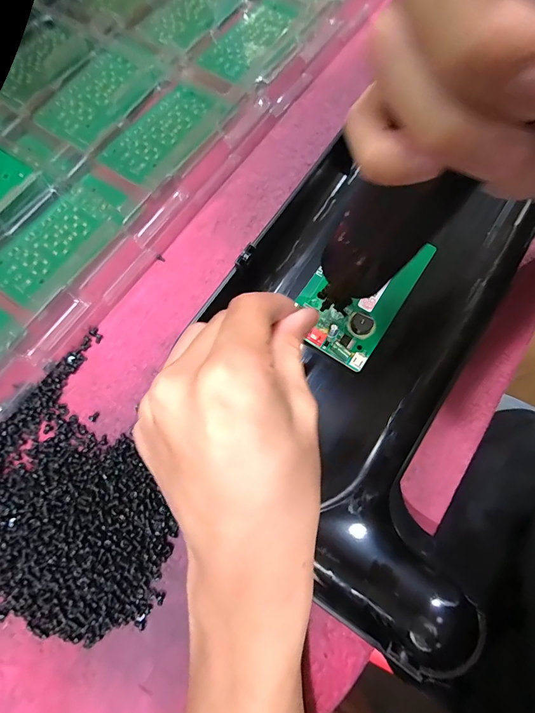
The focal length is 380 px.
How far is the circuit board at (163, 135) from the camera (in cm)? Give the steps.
Opposite edges: (120, 175), (211, 96)
True span ≈ 9.1 cm
Span in pixels = √((211 - 120)² + (175 - 96)²) = 121 px
Depth = focal length × true span / span in pixels = 380 × 9.1 / 121 = 28.6 cm
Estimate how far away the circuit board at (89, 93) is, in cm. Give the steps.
Opposite edges: (55, 135), (134, 60)
True span ≈ 8.7 cm
Span in pixels = √((134 - 55)² + (135 - 60)²) = 109 px
Depth = focal length × true span / span in pixels = 380 × 8.7 / 109 = 30.3 cm
